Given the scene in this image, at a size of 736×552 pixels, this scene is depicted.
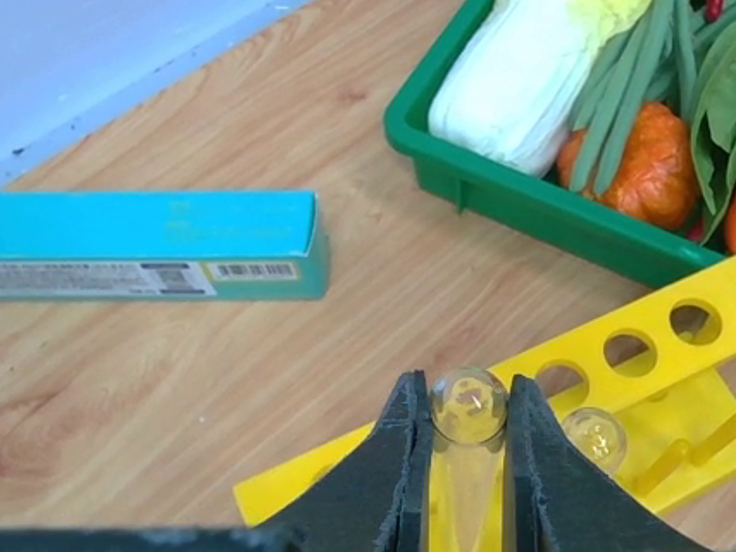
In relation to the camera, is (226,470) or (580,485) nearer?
(580,485)

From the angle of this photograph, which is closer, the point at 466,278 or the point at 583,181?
the point at 583,181

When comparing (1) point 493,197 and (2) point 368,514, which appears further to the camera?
(1) point 493,197

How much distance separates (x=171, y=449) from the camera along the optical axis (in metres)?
0.389

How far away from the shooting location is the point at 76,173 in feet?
1.581

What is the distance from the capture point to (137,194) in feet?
1.338

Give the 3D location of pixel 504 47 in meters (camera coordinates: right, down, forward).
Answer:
(0.073, -0.121, 0.394)

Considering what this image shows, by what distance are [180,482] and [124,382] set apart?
0.065 metres

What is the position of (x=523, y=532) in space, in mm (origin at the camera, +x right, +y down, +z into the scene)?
(18, 30, 84)

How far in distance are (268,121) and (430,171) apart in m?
0.125

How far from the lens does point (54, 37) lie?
47.1 centimetres

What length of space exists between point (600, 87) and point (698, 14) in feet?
0.344

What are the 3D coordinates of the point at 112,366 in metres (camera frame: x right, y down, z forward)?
(-0.133, 0.048, 0.416)

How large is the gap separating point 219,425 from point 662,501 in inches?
8.77

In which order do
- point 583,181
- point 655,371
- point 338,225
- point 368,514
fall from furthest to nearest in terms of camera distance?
point 338,225
point 583,181
point 655,371
point 368,514

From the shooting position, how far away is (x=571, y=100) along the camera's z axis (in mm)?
394

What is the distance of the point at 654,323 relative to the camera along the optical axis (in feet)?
0.963

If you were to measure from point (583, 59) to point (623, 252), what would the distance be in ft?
0.354

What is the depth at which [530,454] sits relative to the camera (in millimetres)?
100

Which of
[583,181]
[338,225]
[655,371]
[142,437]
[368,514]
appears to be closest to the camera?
[368,514]

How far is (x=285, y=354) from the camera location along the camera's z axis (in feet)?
1.335

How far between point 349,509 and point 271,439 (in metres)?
0.311

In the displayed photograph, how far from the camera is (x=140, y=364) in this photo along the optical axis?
1.357ft
